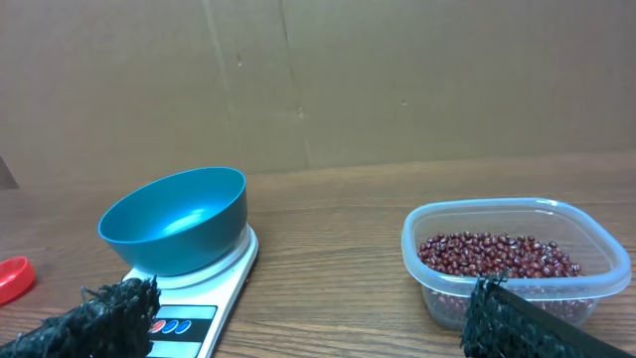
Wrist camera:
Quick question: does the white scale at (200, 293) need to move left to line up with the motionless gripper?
no
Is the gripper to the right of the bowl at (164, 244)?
yes
